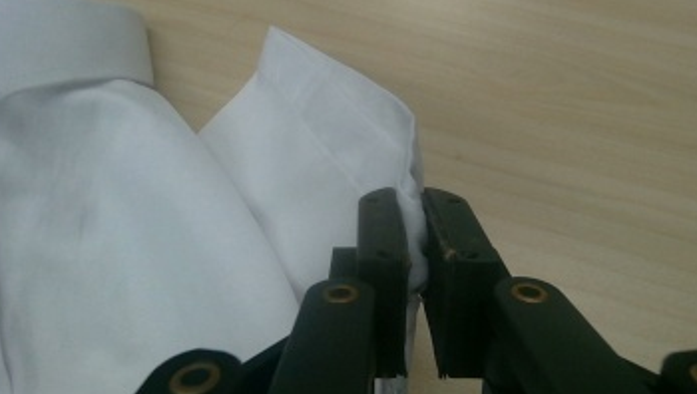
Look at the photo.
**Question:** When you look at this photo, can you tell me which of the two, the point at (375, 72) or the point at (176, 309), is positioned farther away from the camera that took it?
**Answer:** point at (375, 72)

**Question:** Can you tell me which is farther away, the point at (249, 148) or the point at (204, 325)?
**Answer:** point at (249, 148)

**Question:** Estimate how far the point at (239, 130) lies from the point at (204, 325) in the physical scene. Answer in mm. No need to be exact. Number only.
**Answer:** 85

